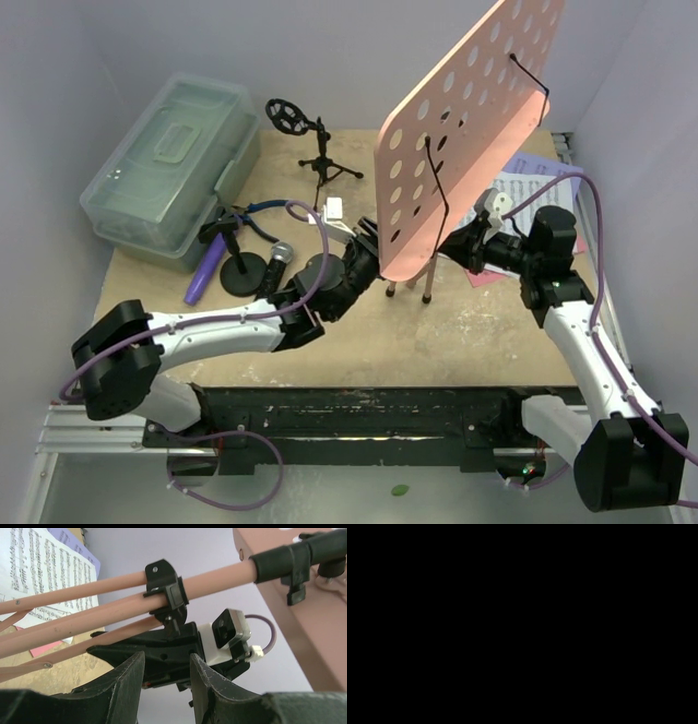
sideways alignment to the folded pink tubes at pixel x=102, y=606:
5.1 centimeters left
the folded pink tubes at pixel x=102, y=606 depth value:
14.1 centimeters
